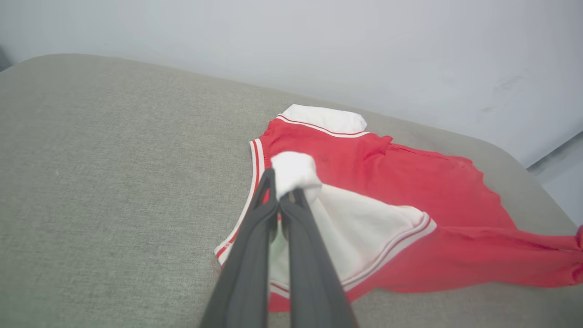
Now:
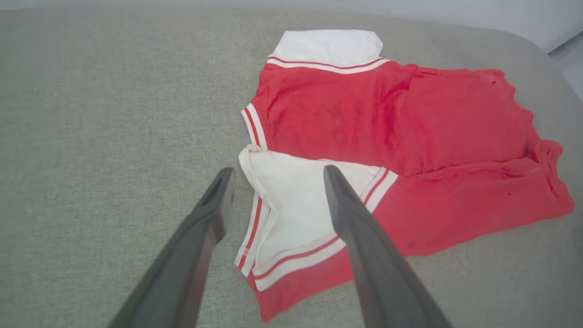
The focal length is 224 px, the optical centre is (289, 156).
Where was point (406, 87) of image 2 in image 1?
[383, 153]
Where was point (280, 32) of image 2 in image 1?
[289, 104]
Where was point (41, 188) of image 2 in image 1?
[74, 160]
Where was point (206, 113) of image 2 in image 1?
[222, 140]
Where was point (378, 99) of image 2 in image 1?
[360, 157]
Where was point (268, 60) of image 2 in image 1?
[277, 116]
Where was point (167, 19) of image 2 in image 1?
[209, 81]
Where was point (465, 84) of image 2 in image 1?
[435, 162]
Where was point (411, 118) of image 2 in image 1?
[387, 176]
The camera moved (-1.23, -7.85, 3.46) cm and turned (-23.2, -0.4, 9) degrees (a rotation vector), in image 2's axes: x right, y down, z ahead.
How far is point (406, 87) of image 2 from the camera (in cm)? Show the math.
Match in image 1: (383, 153)
Lens distortion: small
Corrected for the turn = (383, 153) rotated by (23.2, 0.4, -9) degrees = (386, 39)
Parallax in y = 39 - 87 = -48 px
Pixels from centre = 39 - 156 = -117 px
Depth = (focal length * move down - pixels from centre * move ahead) / parallax = (224 * (-7.85) - (-117) * 3.46) / (-48) = (-1758.4 - (-404.82)) / (-48) = -1353.58 / (-48) = 28.2 cm
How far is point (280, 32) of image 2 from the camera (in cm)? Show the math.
Match in image 1: (289, 104)
Lens distortion: small
Corrected for the turn = (289, 104) rotated by (23.2, 0.4, -9) degrees = (273, -7)
Parallax in y = -7 - 32 = -39 px
Pixels from centre = -7 - 156 = -163 px
Depth = (focal length * move down - pixels from centre * move ahead) / parallax = (224 * (-7.85) - (-163) * 3.46) / (-39) = (-1758.4 - (-563.98)) / (-39) = -1194.42 / (-39) = 30.6 cm
